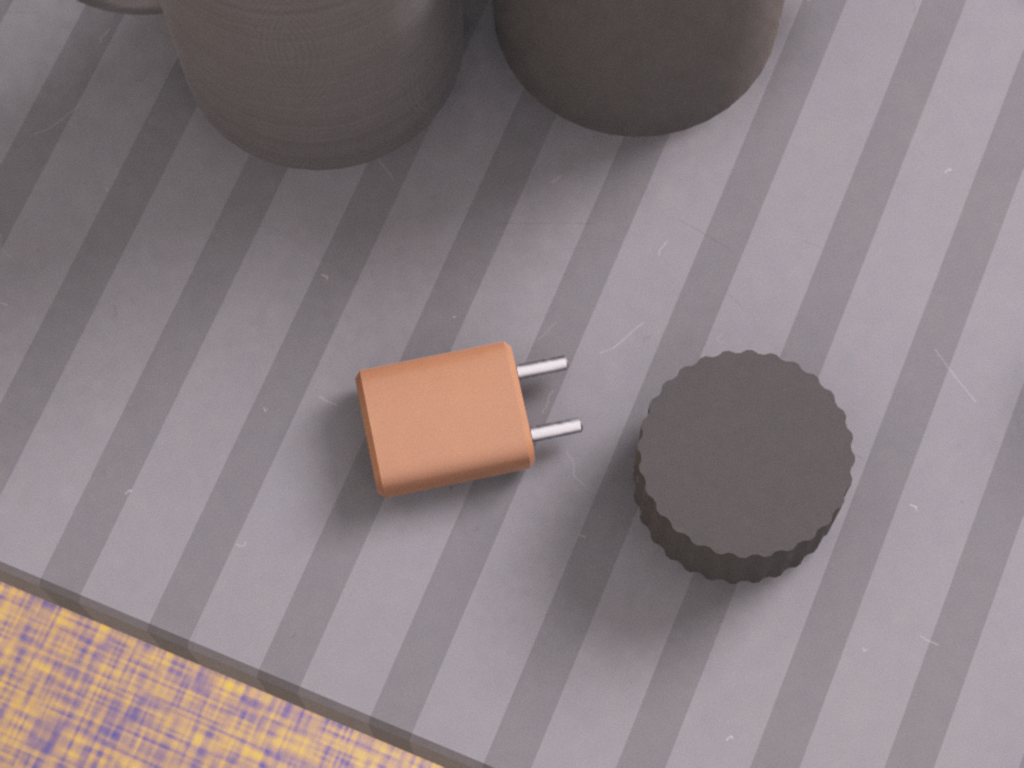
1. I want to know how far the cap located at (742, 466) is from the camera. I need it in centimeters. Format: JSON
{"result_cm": 58.7}
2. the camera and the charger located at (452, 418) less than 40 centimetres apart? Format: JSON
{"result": false}
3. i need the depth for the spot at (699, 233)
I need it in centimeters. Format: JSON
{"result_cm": 64.1}
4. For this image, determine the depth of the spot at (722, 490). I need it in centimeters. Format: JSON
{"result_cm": 58.5}
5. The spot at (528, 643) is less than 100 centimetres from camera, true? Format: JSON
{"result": true}
